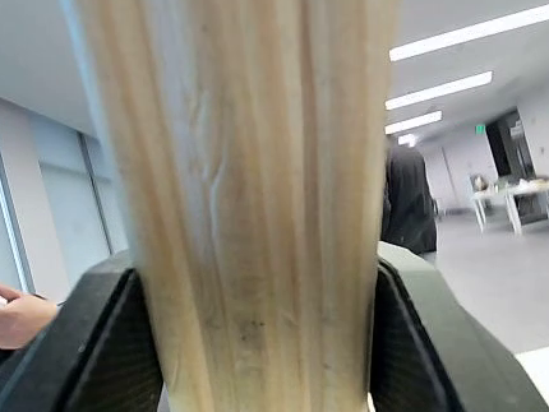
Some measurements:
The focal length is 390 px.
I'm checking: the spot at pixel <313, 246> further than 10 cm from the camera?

No

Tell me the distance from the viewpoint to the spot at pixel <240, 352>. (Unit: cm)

7.4 cm

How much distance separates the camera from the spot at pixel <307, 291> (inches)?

2.8 in

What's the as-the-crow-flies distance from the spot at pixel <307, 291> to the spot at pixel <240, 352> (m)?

0.018 m

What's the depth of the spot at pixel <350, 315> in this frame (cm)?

7.5 cm

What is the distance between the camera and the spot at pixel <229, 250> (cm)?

6.7 cm

